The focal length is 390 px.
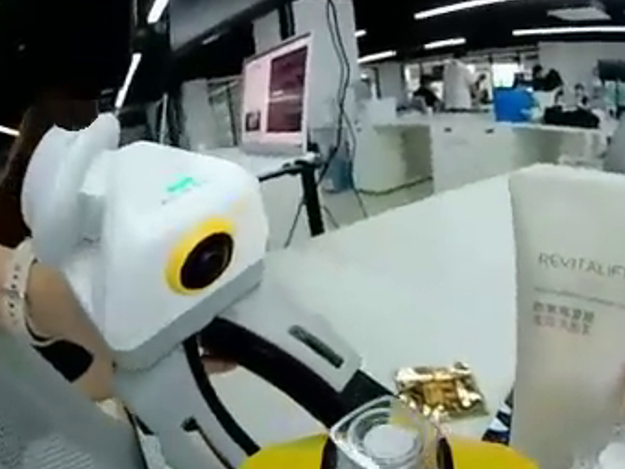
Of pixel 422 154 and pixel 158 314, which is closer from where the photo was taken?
pixel 158 314

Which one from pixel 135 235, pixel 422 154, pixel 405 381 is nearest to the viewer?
pixel 135 235

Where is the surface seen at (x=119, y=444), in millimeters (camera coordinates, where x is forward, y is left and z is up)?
(271, 174, -169)

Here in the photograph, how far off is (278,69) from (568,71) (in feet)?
16.457

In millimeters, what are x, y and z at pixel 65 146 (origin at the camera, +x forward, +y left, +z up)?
(107, 81, 29)

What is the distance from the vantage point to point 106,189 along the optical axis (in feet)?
0.361

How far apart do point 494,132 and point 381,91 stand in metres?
2.962

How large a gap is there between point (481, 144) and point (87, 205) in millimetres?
2783

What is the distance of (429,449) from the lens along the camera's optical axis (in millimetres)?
99

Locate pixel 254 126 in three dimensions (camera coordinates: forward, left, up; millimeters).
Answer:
(898, 143, 254)

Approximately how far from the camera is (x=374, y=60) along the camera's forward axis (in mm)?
4989

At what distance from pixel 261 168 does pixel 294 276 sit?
254 mm

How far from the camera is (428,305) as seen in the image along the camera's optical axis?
1.313 feet

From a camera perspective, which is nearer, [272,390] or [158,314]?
[158,314]

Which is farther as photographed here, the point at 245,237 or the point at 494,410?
the point at 494,410

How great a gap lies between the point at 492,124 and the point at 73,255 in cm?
280.2

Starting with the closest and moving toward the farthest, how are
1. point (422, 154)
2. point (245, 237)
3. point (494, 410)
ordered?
point (245, 237) → point (494, 410) → point (422, 154)

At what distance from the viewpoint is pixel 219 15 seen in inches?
29.62

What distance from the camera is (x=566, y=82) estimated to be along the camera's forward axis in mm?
4089

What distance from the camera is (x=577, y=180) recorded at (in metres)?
0.100

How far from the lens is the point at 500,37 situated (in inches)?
169.99

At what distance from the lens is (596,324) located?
100 millimetres

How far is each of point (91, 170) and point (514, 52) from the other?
5.544 metres
